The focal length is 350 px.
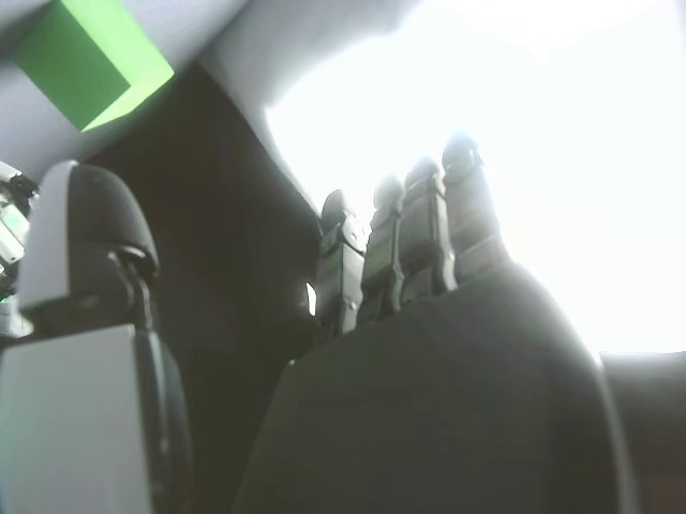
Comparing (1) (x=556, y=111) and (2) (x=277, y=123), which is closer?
(1) (x=556, y=111)

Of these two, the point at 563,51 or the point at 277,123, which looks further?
the point at 277,123

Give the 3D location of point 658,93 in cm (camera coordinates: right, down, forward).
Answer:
(30.4, -18.8, 36.0)

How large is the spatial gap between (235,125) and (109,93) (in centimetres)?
52.6

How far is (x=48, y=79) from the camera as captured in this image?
0.230 meters

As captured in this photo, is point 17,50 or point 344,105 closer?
point 17,50

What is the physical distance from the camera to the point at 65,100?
23.5cm

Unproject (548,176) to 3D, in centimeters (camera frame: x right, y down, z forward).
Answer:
(23.1, -12.4, 44.9)

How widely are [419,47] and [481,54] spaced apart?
0.074 meters

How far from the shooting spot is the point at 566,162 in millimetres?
432

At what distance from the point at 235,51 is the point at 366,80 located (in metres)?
0.208

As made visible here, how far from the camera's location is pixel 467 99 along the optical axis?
0.436m

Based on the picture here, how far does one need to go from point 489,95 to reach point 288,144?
12.68 inches

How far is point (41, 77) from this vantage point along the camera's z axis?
230mm

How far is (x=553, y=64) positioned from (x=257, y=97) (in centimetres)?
42.0

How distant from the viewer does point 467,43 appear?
1.319ft

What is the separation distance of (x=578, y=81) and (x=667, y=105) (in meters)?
0.092

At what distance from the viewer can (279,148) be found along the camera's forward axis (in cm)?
60.3

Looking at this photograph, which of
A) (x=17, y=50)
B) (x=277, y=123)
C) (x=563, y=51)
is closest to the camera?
(x=17, y=50)

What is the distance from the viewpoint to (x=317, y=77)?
1.615 ft

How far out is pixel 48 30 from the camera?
0.214 meters

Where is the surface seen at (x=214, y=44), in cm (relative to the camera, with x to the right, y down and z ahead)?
(-22.7, -34.3, 52.3)

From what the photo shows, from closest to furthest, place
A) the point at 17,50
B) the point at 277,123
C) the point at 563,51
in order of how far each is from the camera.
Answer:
the point at 17,50 < the point at 563,51 < the point at 277,123
